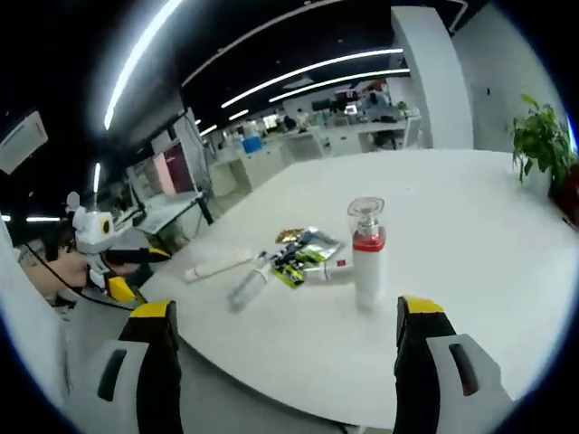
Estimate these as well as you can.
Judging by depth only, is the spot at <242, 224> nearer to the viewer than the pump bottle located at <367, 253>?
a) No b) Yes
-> a)
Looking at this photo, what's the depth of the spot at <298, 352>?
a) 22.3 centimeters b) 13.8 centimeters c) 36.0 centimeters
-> a)
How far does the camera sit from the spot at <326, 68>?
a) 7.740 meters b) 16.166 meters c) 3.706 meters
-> c)
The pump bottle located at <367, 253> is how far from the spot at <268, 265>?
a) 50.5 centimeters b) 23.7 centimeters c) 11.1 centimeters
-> b)
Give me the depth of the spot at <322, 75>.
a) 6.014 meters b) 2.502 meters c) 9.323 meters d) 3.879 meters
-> d)
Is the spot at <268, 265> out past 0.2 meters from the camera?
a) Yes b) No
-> a)
